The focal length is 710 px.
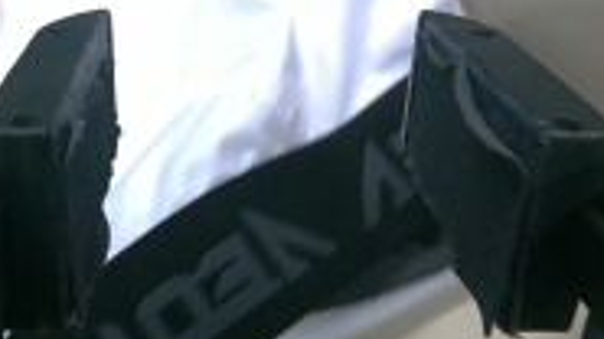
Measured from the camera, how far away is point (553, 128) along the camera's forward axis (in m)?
0.080

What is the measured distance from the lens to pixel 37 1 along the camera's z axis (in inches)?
8.88

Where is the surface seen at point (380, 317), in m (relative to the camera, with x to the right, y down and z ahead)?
(0.020, 0.040, 0.200)

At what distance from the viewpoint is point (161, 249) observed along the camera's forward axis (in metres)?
0.171

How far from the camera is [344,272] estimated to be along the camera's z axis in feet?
0.632

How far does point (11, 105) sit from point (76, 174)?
1.2 cm

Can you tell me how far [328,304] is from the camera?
0.195 m

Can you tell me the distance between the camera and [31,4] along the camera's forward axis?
8.90 inches

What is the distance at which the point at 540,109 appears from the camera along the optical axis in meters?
0.084

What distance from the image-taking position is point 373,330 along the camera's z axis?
0.199 metres

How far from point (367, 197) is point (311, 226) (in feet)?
0.057

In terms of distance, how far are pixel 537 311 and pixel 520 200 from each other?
13mm

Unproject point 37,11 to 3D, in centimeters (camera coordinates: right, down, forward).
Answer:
(-8.9, -5.3, 22.5)

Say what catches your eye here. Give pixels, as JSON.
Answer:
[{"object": "black lettered waistband", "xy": [256, 249]}]
